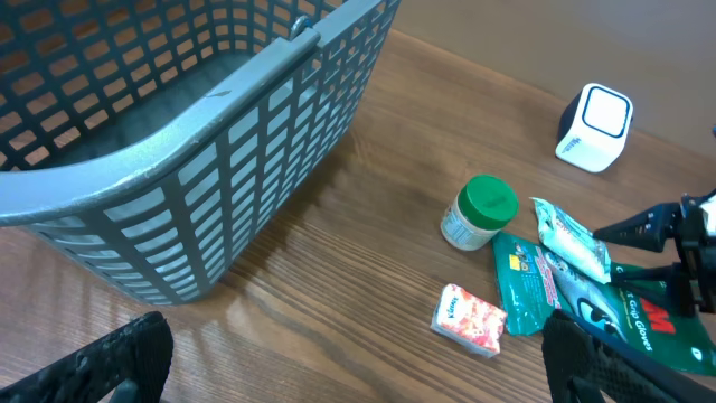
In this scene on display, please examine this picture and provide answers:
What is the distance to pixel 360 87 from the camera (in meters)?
0.392

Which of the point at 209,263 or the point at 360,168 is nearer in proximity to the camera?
the point at 209,263

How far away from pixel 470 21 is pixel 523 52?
11.6 cm

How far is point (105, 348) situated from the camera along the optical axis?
73mm

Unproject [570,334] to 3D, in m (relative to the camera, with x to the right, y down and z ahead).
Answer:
(0.048, 0.030, 0.082)

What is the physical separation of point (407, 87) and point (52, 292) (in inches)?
22.15

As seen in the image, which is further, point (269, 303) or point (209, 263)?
point (269, 303)

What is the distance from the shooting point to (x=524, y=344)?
1.379 ft

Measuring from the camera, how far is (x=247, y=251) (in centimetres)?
41.6

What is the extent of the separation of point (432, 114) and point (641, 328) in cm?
41.4

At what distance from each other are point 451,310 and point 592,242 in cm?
23.3

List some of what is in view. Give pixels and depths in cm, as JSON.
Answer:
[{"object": "small pink tissue pack", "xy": [470, 320], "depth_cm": 39.0}, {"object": "large grey basket", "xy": [201, 122], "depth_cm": 14.9}, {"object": "white barcode scanner", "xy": [595, 125], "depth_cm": 57.9}, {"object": "green-lidded jar", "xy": [480, 211], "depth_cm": 40.9}]

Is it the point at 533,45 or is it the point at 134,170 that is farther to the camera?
the point at 533,45

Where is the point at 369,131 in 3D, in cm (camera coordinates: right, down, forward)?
(1.7, -10.9, 56.1)

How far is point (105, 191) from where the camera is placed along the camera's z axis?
131mm

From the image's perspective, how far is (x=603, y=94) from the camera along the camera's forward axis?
0.600 metres

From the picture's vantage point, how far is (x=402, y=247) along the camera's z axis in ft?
1.503

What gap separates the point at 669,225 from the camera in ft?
1.275
